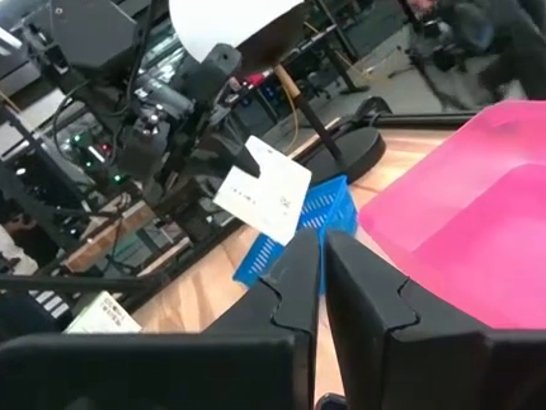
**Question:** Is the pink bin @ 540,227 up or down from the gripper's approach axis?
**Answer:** down

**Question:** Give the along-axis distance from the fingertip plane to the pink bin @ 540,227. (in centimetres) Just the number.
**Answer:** 20.0

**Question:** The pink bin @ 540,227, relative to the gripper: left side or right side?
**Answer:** right

